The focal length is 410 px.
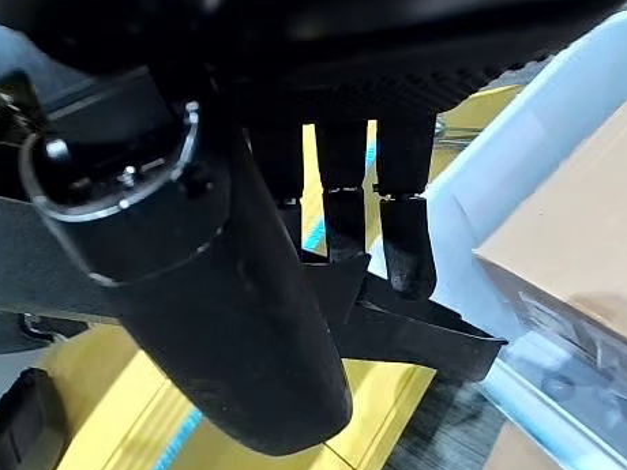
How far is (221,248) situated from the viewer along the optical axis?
5.8 cm

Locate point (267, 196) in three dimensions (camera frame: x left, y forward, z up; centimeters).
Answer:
(0.8, 6.8, 0.6)

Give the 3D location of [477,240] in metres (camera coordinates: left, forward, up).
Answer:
(-0.152, 0.392, -0.006)

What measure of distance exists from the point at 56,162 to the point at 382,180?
3.90 inches

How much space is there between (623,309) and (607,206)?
0.283 feet

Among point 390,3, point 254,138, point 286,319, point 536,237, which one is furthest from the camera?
point 536,237

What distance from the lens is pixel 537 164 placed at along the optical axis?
1.268 ft

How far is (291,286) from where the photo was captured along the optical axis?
70mm

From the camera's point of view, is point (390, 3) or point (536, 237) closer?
point (390, 3)

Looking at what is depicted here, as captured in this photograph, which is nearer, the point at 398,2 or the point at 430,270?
the point at 398,2

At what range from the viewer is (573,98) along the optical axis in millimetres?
378

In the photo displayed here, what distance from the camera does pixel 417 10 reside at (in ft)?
0.16

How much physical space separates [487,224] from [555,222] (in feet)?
0.19

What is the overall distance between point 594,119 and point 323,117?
407mm

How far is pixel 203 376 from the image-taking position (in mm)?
69

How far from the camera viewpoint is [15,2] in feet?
0.14

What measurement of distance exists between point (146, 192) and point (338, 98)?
0.119 ft

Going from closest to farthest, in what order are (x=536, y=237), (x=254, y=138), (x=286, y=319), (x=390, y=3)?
(x=390, y=3), (x=286, y=319), (x=254, y=138), (x=536, y=237)

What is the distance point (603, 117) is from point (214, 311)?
1.455 ft

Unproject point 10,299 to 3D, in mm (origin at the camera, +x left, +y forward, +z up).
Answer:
(62, 81, -13)

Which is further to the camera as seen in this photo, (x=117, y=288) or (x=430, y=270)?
(x=430, y=270)

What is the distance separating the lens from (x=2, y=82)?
0.166 ft

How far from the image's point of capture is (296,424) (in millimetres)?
81
